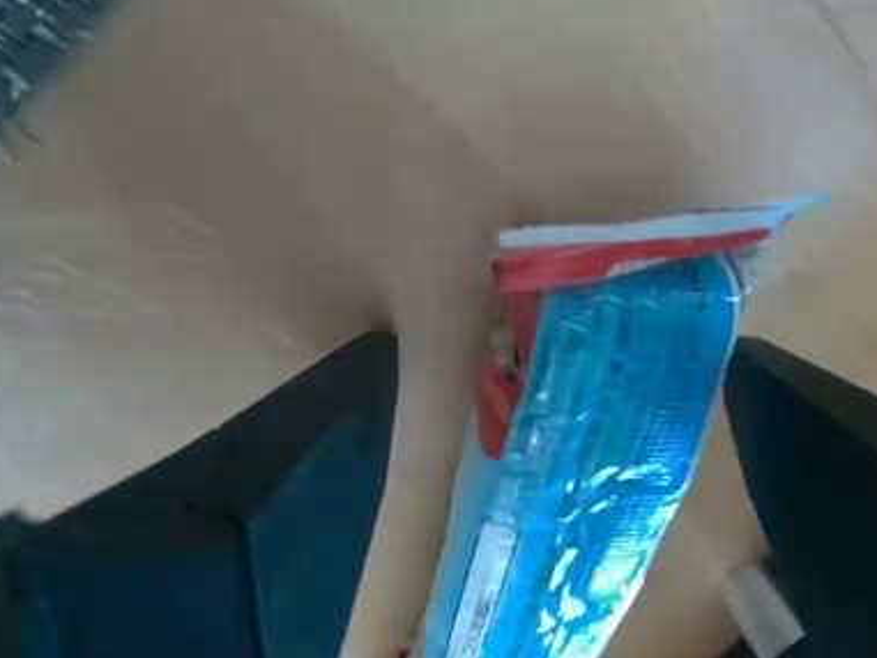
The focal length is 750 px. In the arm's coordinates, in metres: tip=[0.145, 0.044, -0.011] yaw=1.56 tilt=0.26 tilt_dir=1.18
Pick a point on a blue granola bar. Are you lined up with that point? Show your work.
Blue granola bar: pixel (613, 438)
Where the gripper would land: (571, 376)
Error right in the picture ≈ 0.002 m
Error up in the picture ≈ -0.004 m
Picture right, in the arm's axes = (cos(yaw), sin(yaw)) = (cos(1.56), sin(1.56)) = (0.011, 1.000)
Picture up, in the arm's axes = (-sin(yaw), cos(yaw)) = (-1.000, 0.011)
Move = error right * picture right + error up * picture up = 0.002 * (0.011, 1.000) + (-0.004) * (-1.000, 0.011) = (0.004, 0.002) m
Target = tip + move = (0.145, 0.044) + (0.004, 0.002) = (0.149, 0.046) m
Distance to move = sqrt(0.004^2 + 0.002^2) = 0.004 m
Lined up (within 0.02 m)? 0.004 < 0.02, so yes
